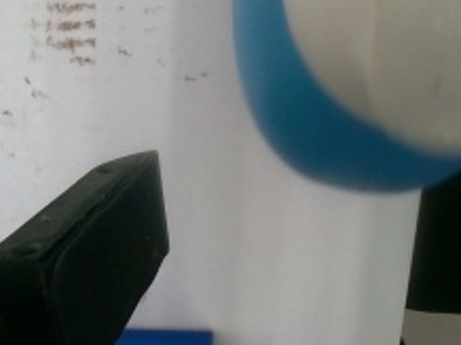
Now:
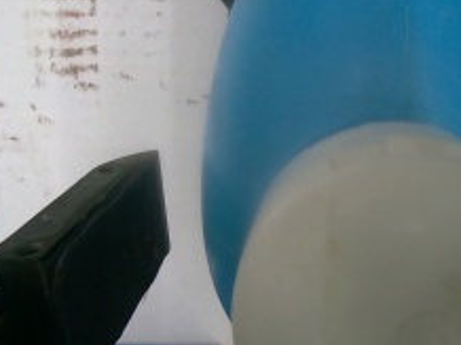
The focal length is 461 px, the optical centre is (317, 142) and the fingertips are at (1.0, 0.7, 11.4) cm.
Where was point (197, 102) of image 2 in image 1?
[195, 79]
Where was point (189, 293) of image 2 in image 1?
[182, 275]
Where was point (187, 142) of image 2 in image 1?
[184, 121]
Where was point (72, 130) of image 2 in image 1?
[67, 105]
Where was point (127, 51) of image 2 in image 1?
[126, 26]
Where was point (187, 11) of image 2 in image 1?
out of view
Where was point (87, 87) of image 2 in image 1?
[84, 62]
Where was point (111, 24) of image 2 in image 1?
out of view
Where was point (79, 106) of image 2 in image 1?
[74, 81]
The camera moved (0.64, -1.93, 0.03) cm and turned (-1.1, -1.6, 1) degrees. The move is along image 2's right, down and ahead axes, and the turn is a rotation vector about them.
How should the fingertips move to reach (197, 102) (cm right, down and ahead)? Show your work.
Same point in image 1: (195, 79)
Lens distortion: small
Without the rotation = (195, 79) rotated by (1.1, 1.6, -1) degrees = (207, 72)
Disparity in y = 72 - 102 = -30 px
Pixels from centre = 72 - 142 = -70 px
Depth = (focal length * move down - pixels from centre * move ahead) / disparity = (461 * (-1.93) - (-70) * 0.03) / (-30) = (-889.73 - (-2.1)) / (-30) = -887.63 / (-30) = 29.6 cm
Right of the camera = (x - centre x) * depth / focal length = (197 - 317) * 29.6 / 461 = -7.7 cm
Down from the camera = (y - centre y) * depth / focal length = (102 - 142) * 29.6 / 461 = -2.6 cm
From the fingertips = (right, down, depth) - fingertips = (-7.7, -2.6, 29.6) - (1.0, 0.7, 11.4) = (-8.7, -3.3, 18.2) cm
If I closed now, would that point be between the fingertips? no
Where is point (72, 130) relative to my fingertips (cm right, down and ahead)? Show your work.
Same point in image 1: (67, 105)
Lens distortion: small
Without the rotation = (67, 105) rotated by (1.1, 1.6, -1) degrees = (82, 101)
Disparity in y = 101 - 130 = -29 px
Pixels from centre = 101 - 142 = -41 px
Depth = (focal length * move down - pixels from centre * move ahead) / disparity = (461 * (-1.93) - (-41) * 0.03) / (-29) = (-889.73 - (-1.23)) / (-29) = -888.5 / (-29) = 30.6 cm
Right of the camera = (x - centre x) * depth / focal length = (72 - 317) * 30.6 / 461 = -16.3 cm
Down from the camera = (y - centre y) * depth / focal length = (130 - 142) * 30.6 / 461 = -0.8 cm
From the fingertips = (right, down, depth) - fingertips = (-16.3, -0.8, 30.6) - (1.0, 0.7, 11.4) = (-17.3, -1.5, 19.2) cm
If I closed now, would that point be between the fingertips? no
